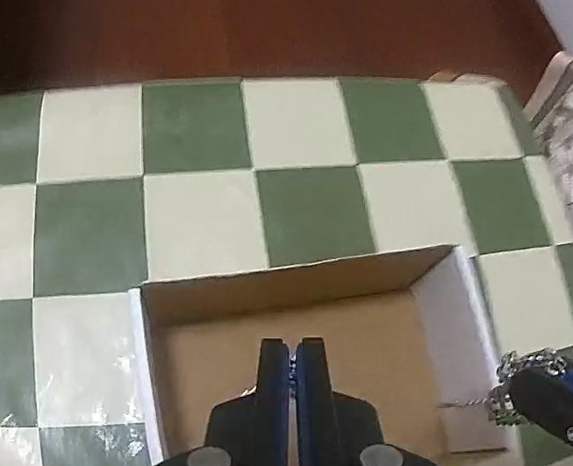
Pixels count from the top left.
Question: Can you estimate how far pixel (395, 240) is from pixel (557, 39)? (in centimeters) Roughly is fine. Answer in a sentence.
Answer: Pixel (557, 39) and pixel (395, 240) are 101 cm apart.

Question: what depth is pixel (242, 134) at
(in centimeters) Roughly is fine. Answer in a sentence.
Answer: The distance from the camera to pixel (242, 134) is 38 cm.

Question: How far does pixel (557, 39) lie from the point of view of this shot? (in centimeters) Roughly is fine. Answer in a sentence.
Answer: The camera sees pixel (557, 39) at a depth of 108 cm.

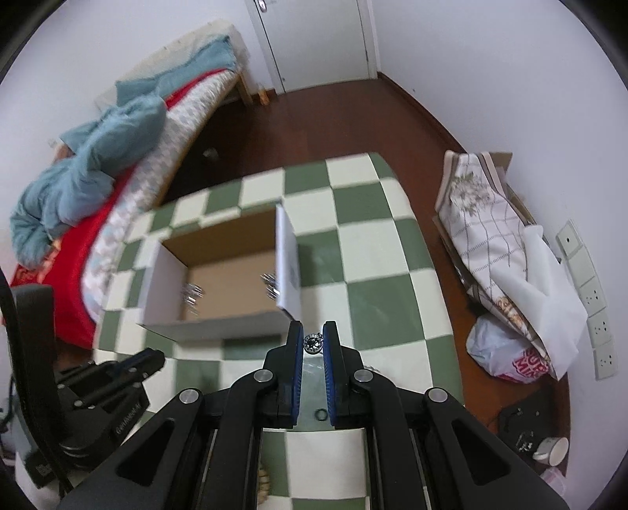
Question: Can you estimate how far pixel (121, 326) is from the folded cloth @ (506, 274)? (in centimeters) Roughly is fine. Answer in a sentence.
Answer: The folded cloth @ (506, 274) and pixel (121, 326) are 80 cm apart.

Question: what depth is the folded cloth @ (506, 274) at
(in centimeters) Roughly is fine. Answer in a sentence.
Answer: The distance from the camera to the folded cloth @ (506, 274) is 43 cm.

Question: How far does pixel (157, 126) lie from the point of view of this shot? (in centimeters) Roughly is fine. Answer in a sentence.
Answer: The camera sees pixel (157, 126) at a depth of 55 cm.

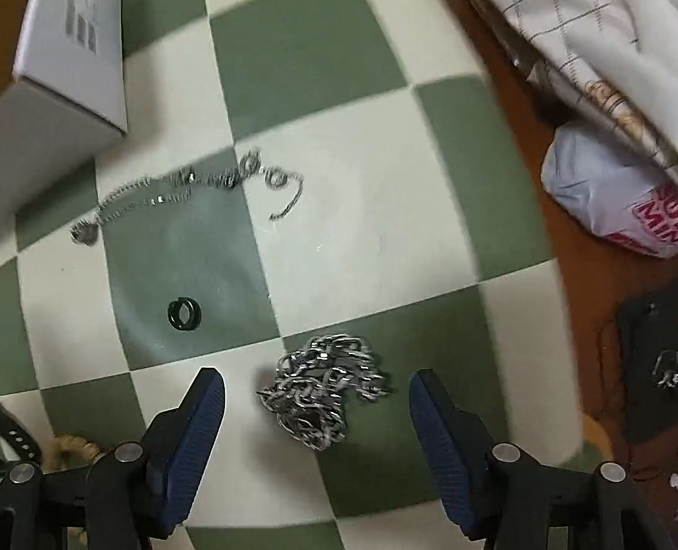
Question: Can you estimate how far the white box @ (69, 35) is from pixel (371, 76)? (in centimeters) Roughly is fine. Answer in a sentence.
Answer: Pixel (371, 76) and the white box @ (69, 35) are 14 cm apart.

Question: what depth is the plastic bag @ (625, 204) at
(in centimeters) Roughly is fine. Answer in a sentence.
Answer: The distance from the camera to the plastic bag @ (625, 204) is 41 cm.

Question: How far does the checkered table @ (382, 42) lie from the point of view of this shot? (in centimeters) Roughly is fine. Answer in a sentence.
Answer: The camera sees the checkered table @ (382, 42) at a depth of 14 cm.

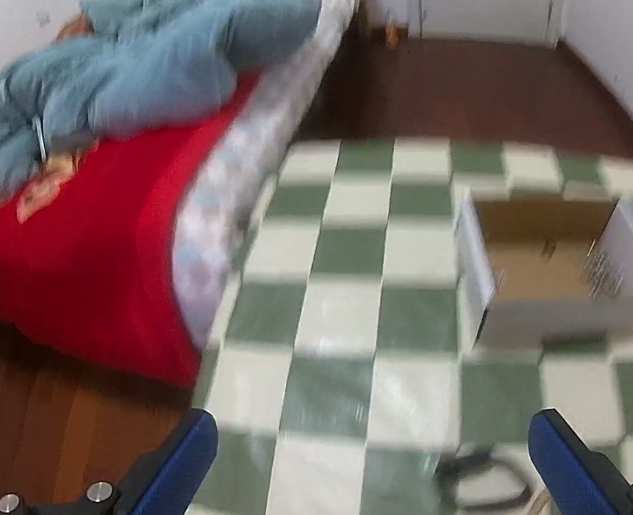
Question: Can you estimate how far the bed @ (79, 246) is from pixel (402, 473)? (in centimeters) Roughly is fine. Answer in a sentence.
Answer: Pixel (402, 473) and the bed @ (79, 246) are 50 cm apart.

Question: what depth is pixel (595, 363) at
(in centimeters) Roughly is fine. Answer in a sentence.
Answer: The distance from the camera to pixel (595, 363) is 27 cm.

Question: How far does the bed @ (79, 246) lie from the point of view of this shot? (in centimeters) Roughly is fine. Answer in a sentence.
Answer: The camera sees the bed @ (79, 246) at a depth of 47 cm.

